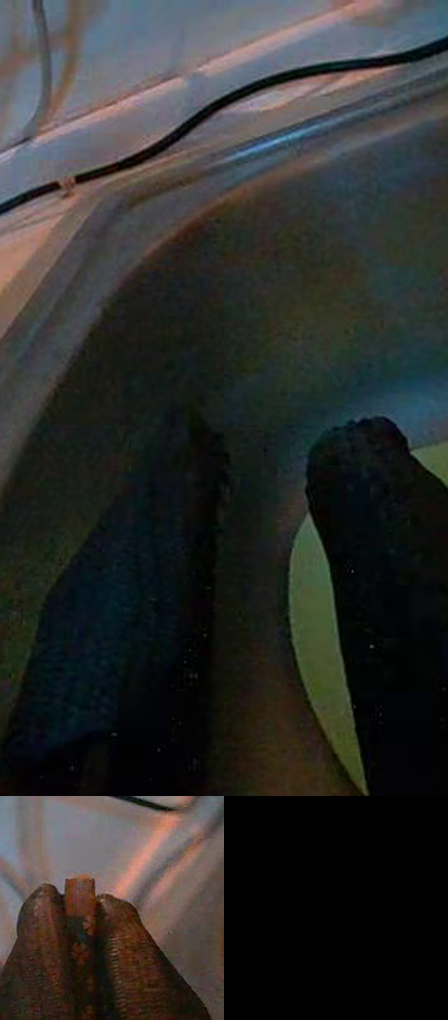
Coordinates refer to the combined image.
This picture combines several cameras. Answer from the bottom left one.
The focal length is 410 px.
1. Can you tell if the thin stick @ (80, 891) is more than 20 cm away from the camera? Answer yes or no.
no
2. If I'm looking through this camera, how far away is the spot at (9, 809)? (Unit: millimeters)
364 mm
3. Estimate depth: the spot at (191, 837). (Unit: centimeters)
40.5 cm
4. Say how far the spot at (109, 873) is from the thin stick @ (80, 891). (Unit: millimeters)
318 mm
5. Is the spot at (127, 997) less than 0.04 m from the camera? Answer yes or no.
no
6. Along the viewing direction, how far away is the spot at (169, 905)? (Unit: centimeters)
37.9 cm
